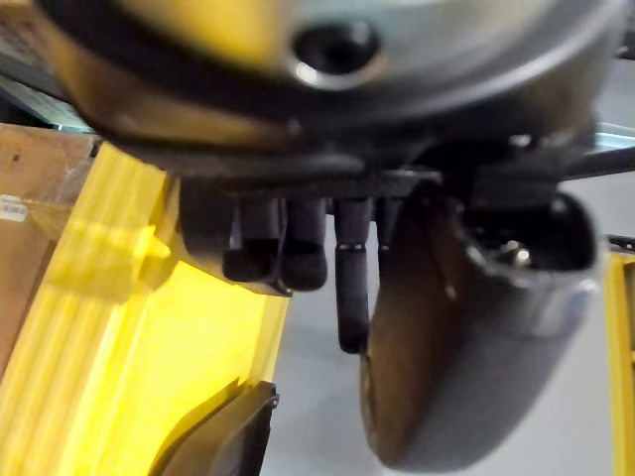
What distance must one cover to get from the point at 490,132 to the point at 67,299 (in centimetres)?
18.4

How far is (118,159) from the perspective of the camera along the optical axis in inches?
6.19

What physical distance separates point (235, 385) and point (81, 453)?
0.23 metres

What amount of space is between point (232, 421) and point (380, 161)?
11.15 inches

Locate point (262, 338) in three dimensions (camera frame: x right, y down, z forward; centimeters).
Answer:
(-10.4, 12.6, 45.8)

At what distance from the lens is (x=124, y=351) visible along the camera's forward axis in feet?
0.50

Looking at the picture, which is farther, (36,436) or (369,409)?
(36,436)

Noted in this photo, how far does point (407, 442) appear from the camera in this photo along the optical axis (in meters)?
0.07

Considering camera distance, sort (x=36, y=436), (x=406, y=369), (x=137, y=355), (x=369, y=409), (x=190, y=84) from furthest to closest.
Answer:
(x=137, y=355)
(x=36, y=436)
(x=369, y=409)
(x=406, y=369)
(x=190, y=84)

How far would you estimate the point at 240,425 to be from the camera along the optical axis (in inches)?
10.23

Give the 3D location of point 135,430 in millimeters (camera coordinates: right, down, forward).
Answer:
(-113, 101, 173)

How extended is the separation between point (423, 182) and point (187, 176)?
0.04 meters

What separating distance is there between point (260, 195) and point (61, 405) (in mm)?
151

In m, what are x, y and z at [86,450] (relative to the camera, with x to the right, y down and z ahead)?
(-0.113, 0.090, 0.137)

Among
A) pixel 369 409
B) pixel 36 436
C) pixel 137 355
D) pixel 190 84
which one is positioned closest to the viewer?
pixel 190 84

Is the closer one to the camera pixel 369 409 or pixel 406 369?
pixel 406 369

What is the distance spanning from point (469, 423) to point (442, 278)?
35mm

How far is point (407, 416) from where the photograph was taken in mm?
66

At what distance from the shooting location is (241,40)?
3.8cm

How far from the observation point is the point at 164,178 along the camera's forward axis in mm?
157

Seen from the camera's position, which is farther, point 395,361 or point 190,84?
point 395,361

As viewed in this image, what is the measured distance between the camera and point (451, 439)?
0.07 m

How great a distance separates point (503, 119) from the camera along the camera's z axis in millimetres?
42
